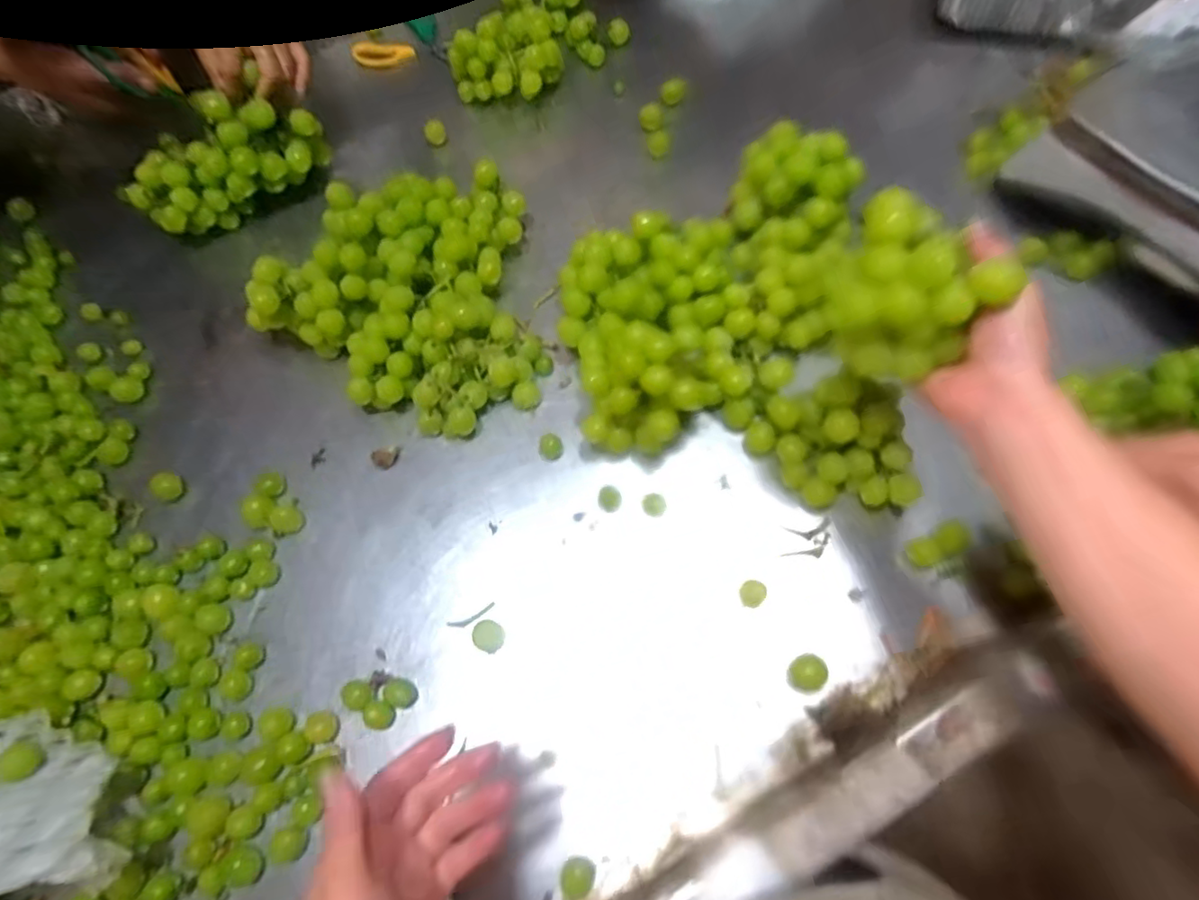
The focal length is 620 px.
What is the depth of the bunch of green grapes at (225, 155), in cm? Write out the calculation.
Endpoints: (270, 99), (169, 234)
Actual size ≈ 18.4 cm
Apparent size = √((270 − 169)² + (234 − 99)²) = 169 px
Depth = focal length × actual size / apparent size = 620 × 18.4 / 169 = 67.5 cm
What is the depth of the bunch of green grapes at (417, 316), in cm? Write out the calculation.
Endpoints: (253, 329), (530, 331)
Actual size ≈ 26.8 cm
Apparent size = √((530 − 253)² + (331 − 329)²) = 277 px
Depth = focal length × actual size / apparent size = 620 × 26.8 / 277 = 60.0 cm
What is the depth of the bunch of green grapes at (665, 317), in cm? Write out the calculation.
Endpoints: (656, 212), (656, 455)
Actual size ≈ 22.1 cm
Apparent size = 455 − 212 = 243 px
Depth = focal length × actual size / apparent size = 620 × 22.1 / 243 = 56.4 cm
